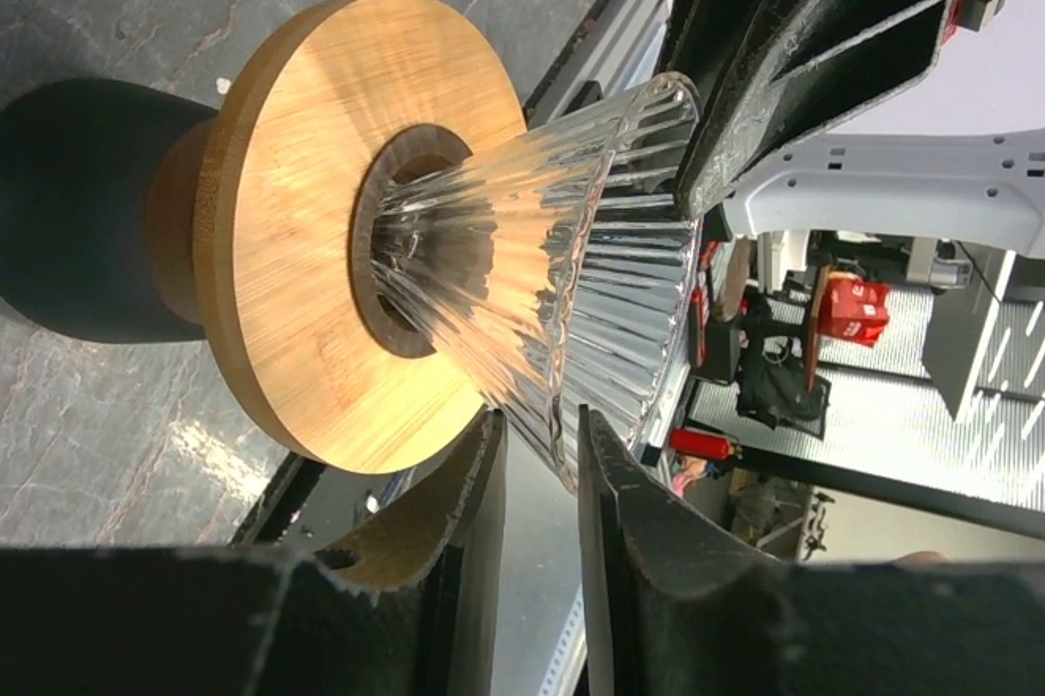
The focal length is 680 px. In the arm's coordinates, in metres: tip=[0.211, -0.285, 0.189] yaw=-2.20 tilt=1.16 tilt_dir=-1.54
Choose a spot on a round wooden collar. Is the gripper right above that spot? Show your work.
Round wooden collar: pixel (379, 63)
Going straight down, the gripper lands at: (384, 384)
Error right in the image ~ 0.004 m
Error up in the image ~ 0.075 m
Image right, in the arm's axes = (cos(yaw), sin(yaw)) = (cos(-2.20), sin(-2.20)) = (-0.589, -0.808)
Image up, in the arm's axes = (-sin(yaw), cos(yaw)) = (0.808, -0.589)
Move = error right * image right + error up * image up = 0.004 * (-0.589, -0.808) + 0.075 * (0.808, -0.589) = (0.058, -0.047) m
New position = tip + move = (0.211, -0.285) + (0.058, -0.047) = (0.269, -0.332) m
Length of the move = sqrt(0.058**2 + (-0.047)**2) = 0.075 m
Lined up (within 0.02 m)? 0.075 >= 0.02, so no
